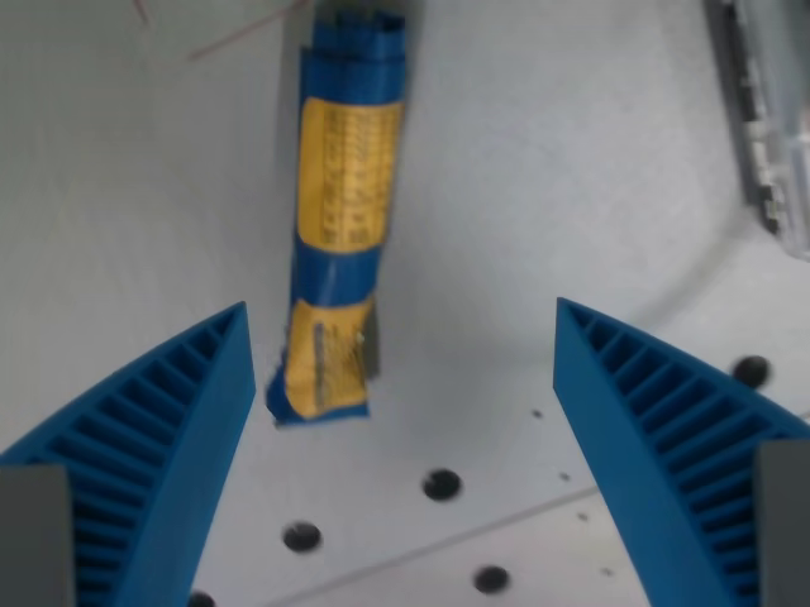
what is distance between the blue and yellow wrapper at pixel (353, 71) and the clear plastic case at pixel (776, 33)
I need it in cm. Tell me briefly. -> Around 14.0 cm.
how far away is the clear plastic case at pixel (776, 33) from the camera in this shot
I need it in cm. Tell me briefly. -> About 25.4 cm.
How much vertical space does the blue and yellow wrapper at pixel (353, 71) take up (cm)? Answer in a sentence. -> It's 3.7 cm tall.
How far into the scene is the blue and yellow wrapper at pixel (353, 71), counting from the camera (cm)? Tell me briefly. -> 23.4 cm from the camera.
